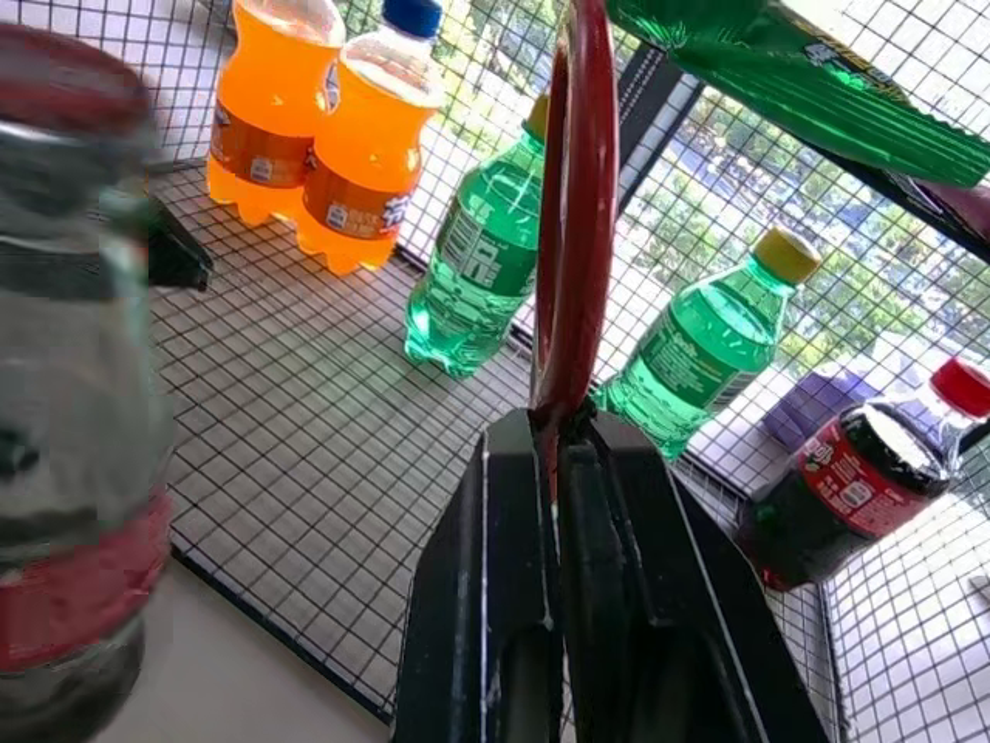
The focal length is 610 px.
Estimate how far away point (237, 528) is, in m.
0.23
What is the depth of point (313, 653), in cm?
20.9
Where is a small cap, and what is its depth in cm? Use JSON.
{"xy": [781, 251], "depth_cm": 29.4}
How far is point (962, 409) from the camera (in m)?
0.28
